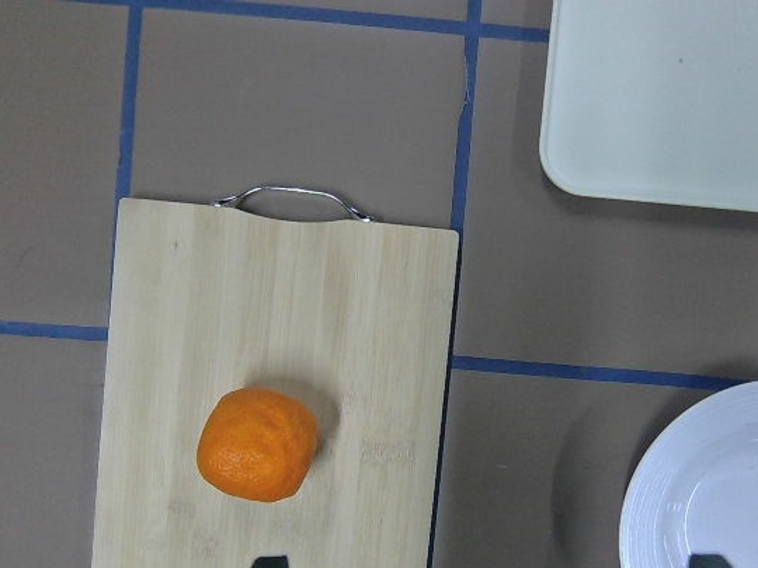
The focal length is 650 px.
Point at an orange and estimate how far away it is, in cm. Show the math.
Position in the image: (257, 445)
Opposite edges: (206, 421), (310, 468)
Span in the image = sqrt((310 - 206)**2 + (468 - 421)**2) = 114 px
Real span ~ 7.2 cm
Distance = focal length * real span / span in the image = 650 * 7.2 / 114 = 41.1 cm
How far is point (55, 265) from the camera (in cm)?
47.3
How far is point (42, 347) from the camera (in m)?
0.477
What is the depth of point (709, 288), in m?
0.478
